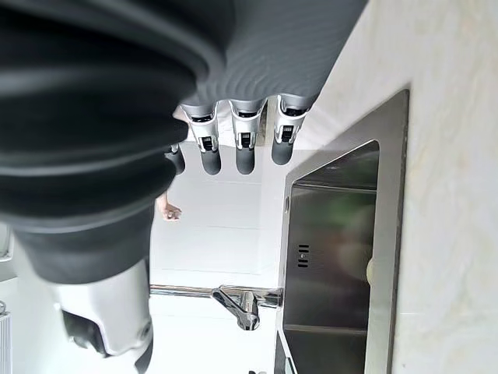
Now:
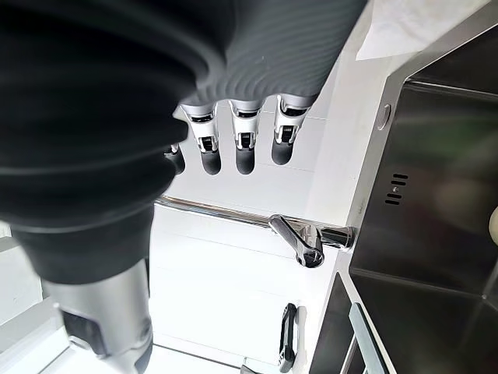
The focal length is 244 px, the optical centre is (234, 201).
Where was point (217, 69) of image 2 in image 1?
on the gripper
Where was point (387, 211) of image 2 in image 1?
[300, 273]
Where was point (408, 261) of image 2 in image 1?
[324, 312]
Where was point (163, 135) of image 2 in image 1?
on the gripper
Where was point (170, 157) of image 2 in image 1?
on the gripper
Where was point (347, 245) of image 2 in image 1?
[278, 304]
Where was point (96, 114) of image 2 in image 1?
on the gripper
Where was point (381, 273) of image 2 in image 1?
[307, 327]
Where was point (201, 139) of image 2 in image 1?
on the gripper
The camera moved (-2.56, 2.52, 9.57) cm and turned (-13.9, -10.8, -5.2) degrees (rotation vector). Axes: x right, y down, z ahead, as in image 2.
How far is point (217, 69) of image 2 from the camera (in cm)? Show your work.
Match in image 1: it moves with the camera, so can't triangulate
Depth ≈ 7.0 cm
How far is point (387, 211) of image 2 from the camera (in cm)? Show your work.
Match in image 1: (300, 273)
Lens distortion: small
With the camera's turn undone = (300, 273) rotated by (13.9, 10.8, 5.2) degrees = (344, 222)
Parallax in x = 344 - 387 = -43 px
Pixels from centre = 344 - 234 = 110 px
Depth = (focal length · move right - pixels from centre · move ahead) / parallax = (244 · (-2.56) - 110 · 9.57) / (-43) = (-624.64 - 1052.7) / (-43) = -1677.34 / (-43) = 39.0 cm
